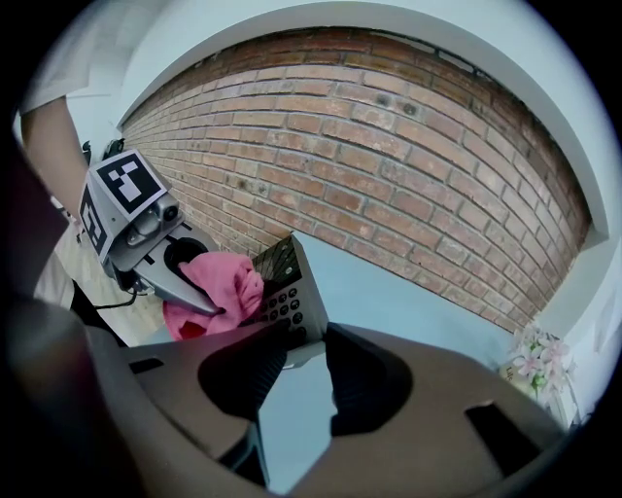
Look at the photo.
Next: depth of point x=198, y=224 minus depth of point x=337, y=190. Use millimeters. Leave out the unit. 302
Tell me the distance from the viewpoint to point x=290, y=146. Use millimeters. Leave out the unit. 385
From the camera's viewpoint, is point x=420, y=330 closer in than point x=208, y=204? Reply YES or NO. YES
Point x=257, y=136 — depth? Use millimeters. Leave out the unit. 404
